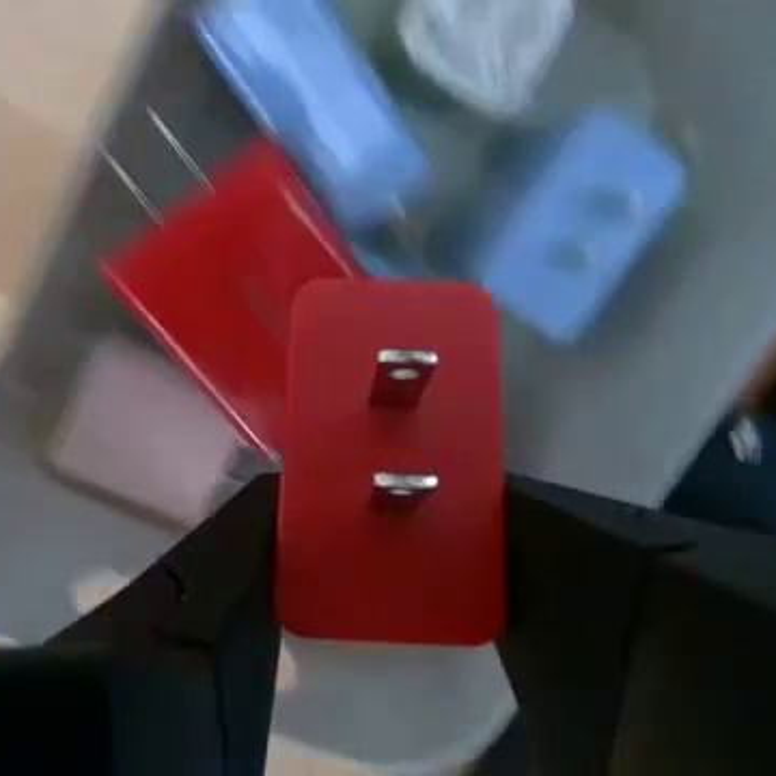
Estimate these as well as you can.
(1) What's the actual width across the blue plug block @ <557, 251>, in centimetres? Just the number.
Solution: 2.9
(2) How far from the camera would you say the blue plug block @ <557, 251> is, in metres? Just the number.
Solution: 0.152
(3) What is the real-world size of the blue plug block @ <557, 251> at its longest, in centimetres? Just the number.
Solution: 4.7
